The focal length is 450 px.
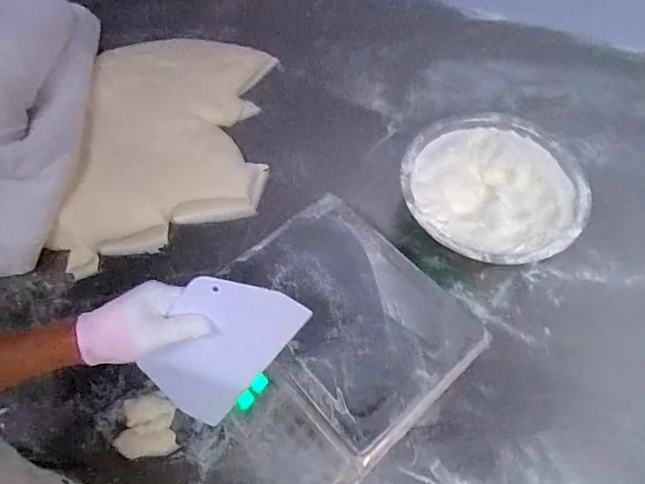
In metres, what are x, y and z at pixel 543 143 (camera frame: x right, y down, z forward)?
(0.371, -0.165, 0.761)

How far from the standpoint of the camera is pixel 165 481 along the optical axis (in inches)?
24.12

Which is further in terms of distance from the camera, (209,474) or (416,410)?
(209,474)

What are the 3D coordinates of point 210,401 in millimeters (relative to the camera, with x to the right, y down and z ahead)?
(-129, 183, 521)

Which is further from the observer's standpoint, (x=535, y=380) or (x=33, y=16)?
(x=33, y=16)

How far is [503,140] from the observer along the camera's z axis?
2.551 ft

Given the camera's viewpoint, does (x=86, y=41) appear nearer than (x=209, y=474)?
No

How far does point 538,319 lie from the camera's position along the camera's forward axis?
0.701 meters

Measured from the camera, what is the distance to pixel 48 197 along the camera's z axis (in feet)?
2.608

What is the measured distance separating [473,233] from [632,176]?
0.385 m

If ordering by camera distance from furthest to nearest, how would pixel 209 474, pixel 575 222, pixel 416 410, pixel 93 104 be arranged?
1. pixel 93 104
2. pixel 575 222
3. pixel 209 474
4. pixel 416 410

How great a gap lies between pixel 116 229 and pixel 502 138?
0.692 m

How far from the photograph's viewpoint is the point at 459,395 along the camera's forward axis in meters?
0.639

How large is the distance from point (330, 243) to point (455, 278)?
0.734 ft

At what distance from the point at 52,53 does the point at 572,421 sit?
1124mm

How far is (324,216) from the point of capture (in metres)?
0.681

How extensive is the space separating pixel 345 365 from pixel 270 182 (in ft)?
1.344

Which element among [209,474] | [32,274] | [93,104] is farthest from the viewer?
[93,104]

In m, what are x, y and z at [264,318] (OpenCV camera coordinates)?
(-0.062, 0.082, 0.484)

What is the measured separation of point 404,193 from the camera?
2.381 feet

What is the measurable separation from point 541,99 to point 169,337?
2.769 ft

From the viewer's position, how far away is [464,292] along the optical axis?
71.6cm

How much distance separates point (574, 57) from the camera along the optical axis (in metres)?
0.978
